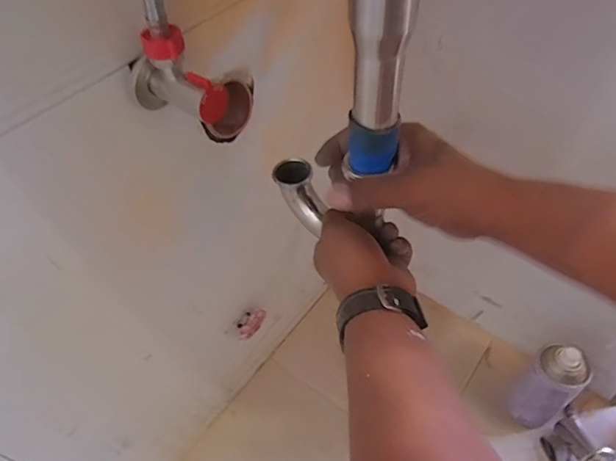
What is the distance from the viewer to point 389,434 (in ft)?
0.816

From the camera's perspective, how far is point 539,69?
18.24 inches

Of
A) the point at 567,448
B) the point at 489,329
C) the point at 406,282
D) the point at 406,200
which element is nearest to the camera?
the point at 406,200

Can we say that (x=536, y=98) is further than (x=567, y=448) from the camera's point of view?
No

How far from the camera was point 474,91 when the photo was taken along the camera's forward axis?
517mm

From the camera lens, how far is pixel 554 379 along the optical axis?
572 millimetres

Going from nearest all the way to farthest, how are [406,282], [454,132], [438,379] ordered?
[438,379]
[406,282]
[454,132]

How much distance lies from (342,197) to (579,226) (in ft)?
0.528

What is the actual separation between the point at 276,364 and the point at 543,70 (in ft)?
1.924

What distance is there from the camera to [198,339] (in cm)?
57.1

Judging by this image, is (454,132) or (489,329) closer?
(454,132)

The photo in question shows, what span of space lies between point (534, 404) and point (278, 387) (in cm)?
39.3

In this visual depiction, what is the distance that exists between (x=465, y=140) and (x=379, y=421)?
402 millimetres

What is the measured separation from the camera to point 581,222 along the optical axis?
30.2 centimetres

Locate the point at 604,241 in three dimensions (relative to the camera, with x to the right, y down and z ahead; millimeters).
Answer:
(195, 7, 298)

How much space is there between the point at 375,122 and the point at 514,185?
109 millimetres

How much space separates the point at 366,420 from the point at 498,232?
0.531ft

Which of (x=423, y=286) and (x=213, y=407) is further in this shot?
(x=423, y=286)

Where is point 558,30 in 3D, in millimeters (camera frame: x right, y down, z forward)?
(235, -188, 425)

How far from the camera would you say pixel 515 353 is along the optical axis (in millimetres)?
760

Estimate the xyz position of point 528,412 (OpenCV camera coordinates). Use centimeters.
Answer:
(31.9, 26.4, 65.4)

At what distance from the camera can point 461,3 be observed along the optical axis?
0.458 meters

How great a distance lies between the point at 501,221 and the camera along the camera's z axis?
31.5 centimetres
